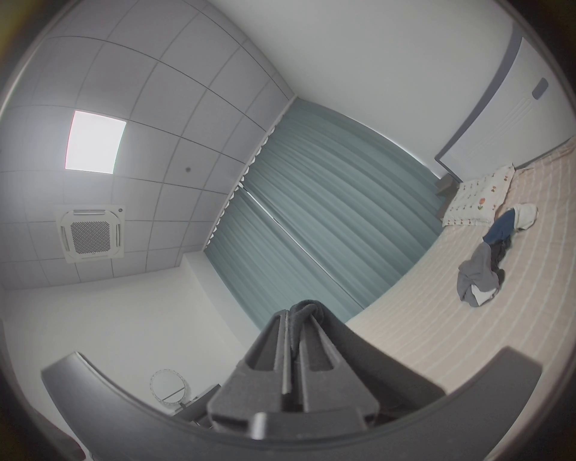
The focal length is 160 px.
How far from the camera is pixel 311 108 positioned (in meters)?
1.86

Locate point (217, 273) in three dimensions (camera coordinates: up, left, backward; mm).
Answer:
(-835, 1379, -2835)

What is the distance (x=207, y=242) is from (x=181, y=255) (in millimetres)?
576

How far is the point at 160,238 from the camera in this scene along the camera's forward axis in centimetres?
204.6

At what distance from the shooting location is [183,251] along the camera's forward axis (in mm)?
2621

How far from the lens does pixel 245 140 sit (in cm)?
202.4

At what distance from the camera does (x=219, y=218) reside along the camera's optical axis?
9.042 feet

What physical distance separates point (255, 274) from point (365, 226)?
1.74 meters

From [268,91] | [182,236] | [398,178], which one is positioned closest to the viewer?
[398,178]

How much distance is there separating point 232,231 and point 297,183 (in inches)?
54.97

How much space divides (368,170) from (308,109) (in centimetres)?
125.7

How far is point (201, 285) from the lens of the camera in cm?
242.1

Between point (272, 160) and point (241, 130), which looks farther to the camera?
point (272, 160)

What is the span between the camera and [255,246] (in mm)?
2371

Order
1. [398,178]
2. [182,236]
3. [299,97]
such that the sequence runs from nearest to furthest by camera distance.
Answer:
1. [398,178]
2. [299,97]
3. [182,236]

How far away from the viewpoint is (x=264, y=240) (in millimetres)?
2286

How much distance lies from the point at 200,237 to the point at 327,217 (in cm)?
235.3

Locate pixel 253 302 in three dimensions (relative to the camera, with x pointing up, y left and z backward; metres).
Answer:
(-1.190, 0.558, -2.428)

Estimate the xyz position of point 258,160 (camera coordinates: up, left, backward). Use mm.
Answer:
(1111, 457, -2308)

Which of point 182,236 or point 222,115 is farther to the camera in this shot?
point 182,236

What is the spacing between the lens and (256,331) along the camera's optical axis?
7.669 feet

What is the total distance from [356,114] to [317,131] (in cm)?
57.1

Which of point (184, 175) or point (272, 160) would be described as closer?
point (184, 175)
